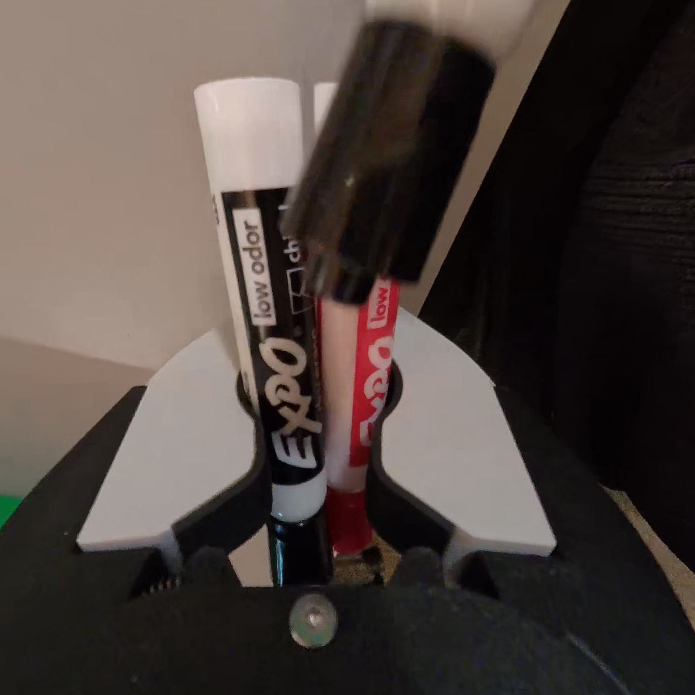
Prompt: What's the camera's distance to the black-labelled marker near 255,222?
Response: 71mm or so.

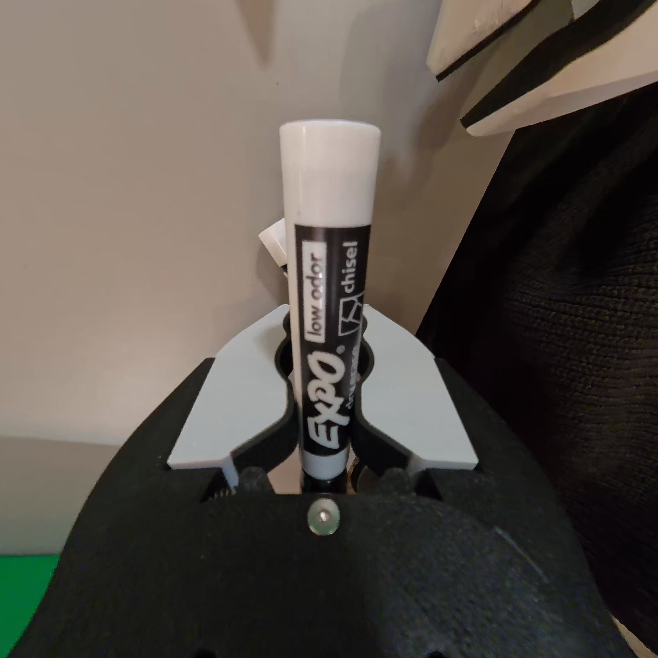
Prompt: What's the camera's distance to the spot at 472,98?
Response: 130mm or so.

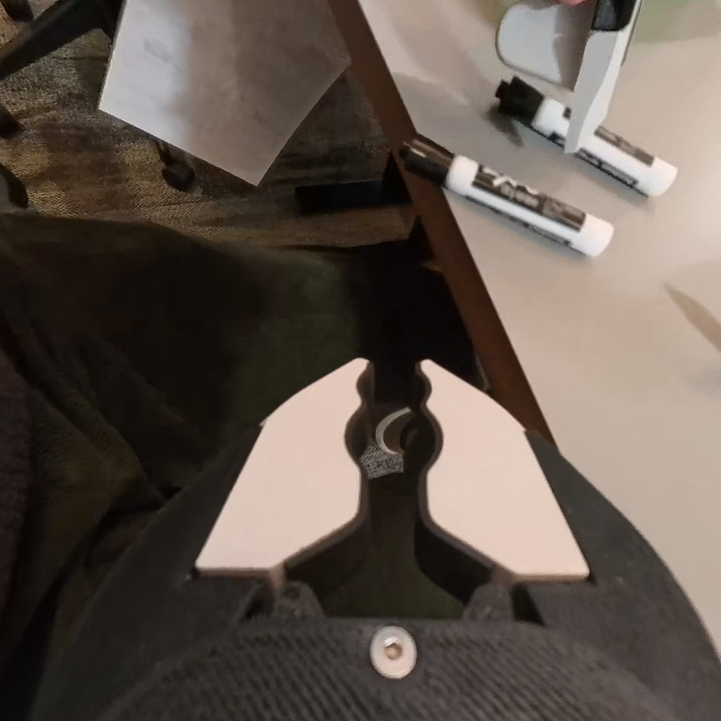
Prompt: What's the camera's distance to the spot at 356,397?
Response: 107mm or so.

